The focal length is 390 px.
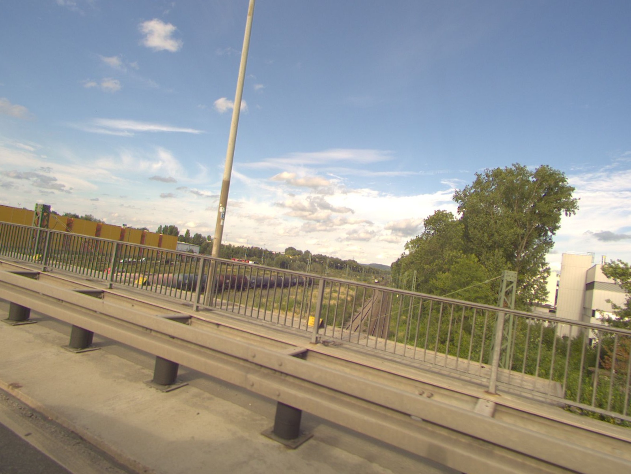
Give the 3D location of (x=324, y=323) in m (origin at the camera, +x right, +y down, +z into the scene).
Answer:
(1.51, 13.75, 63.87)

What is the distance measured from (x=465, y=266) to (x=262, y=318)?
2892 cm

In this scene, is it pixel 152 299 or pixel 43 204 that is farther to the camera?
pixel 43 204

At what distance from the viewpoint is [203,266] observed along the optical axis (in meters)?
7.02

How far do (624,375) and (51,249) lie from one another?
22748mm

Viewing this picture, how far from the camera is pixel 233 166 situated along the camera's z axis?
7483mm

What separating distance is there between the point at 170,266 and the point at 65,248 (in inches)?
135

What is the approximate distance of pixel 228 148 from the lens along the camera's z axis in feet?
24.3

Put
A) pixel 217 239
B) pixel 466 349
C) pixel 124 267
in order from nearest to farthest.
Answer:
pixel 217 239, pixel 124 267, pixel 466 349

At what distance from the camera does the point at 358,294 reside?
5.56 meters

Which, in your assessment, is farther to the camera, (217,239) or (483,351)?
(483,351)

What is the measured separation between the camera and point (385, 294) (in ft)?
17.6

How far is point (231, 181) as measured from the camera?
24.9ft

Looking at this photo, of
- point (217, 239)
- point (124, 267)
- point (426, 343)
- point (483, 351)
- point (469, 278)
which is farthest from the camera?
point (426, 343)

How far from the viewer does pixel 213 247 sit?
7.28 metres

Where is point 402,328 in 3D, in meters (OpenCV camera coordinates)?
(15.39, 15.57, 68.07)

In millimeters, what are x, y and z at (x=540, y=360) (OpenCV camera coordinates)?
(11535, 6057, 19662)

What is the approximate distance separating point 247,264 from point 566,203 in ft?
290

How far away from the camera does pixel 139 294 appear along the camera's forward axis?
321 inches

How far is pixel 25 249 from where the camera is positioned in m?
9.88

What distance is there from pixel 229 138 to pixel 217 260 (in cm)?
225

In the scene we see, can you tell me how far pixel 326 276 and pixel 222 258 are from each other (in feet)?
6.95

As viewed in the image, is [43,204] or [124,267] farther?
[43,204]
